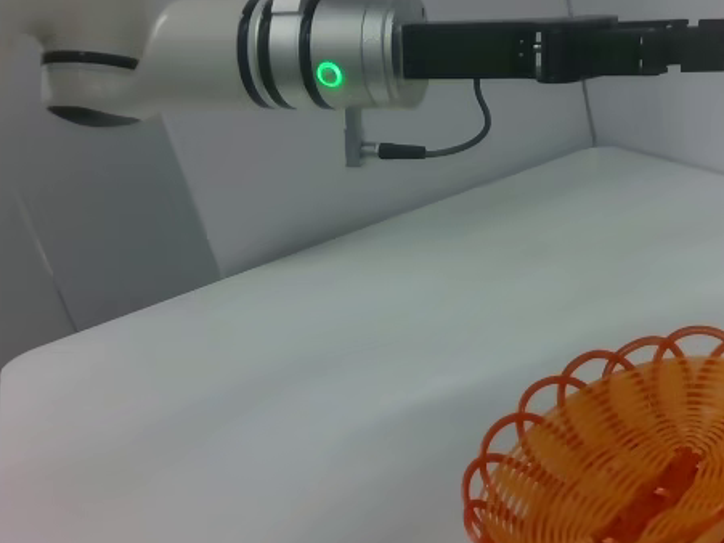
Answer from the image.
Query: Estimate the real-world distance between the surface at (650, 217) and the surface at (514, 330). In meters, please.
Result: approx. 0.192 meters
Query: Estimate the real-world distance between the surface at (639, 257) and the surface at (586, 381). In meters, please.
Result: approx. 0.178 meters
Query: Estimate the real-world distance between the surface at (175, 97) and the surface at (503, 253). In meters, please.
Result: approx. 0.356 meters
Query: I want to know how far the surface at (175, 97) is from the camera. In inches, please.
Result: approx. 19.7 inches
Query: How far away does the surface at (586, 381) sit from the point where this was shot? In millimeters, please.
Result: approx. 551 millimeters
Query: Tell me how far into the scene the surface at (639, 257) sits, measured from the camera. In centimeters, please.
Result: approx. 69.6 centimeters
